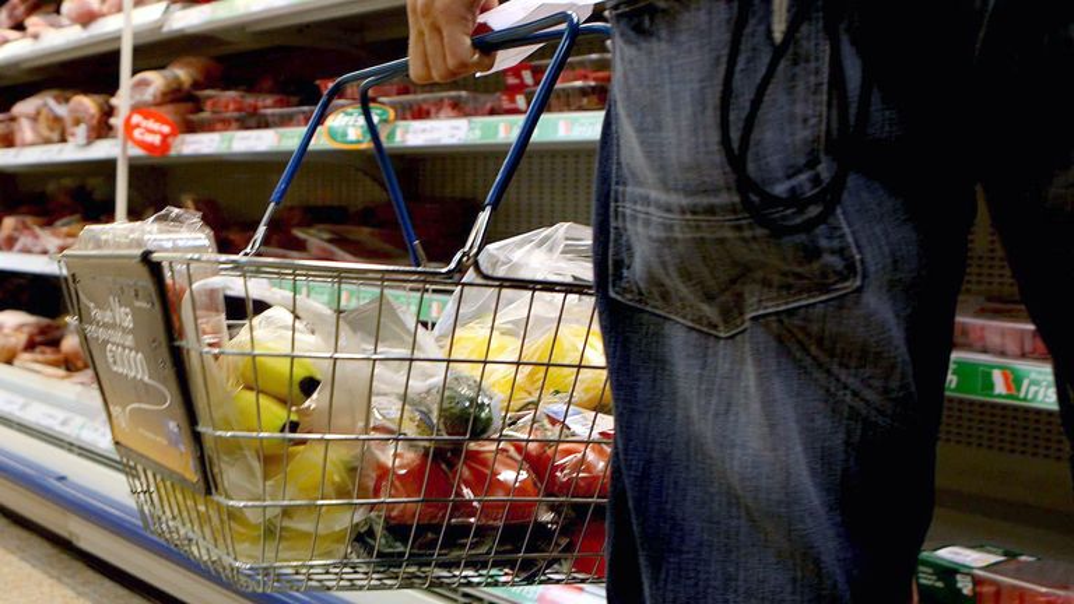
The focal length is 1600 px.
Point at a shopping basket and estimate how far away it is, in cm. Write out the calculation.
Position in the image: (357, 399)
Edges: (97, 374), (613, 428)
Apparent size = √((613 − 97)² + (428 − 374)²) = 519 px
True size ≈ 35.3 cm
Depth = focal length × true size ÷ apparent size = 1600 × 35.3 ÷ 519 = 108.8 cm
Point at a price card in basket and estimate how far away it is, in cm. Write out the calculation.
Position in the image: (139, 360)
Edges: (102, 253), (192, 488)
Apparent size = √((192 − 102)² + (488 − 253)²) = 252 px
True size ≈ 17.0 cm
Depth = focal length × true size ÷ apparent size = 1600 × 17.0 ÷ 252 = 107.9 cm
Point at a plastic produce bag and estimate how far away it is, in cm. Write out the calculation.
Position in the image: (530, 322)
Edges: (518, 236), (540, 400)
Apparent size = √((540 − 518)² + (400 − 236)²) = 165 px
True size ≈ 12.6 cm
Depth = focal length × true size ÷ apparent size = 1600 × 12.6 ÷ 165 = 122.2 cm
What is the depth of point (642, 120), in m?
0.86
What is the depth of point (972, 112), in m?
0.82
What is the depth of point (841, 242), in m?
0.82
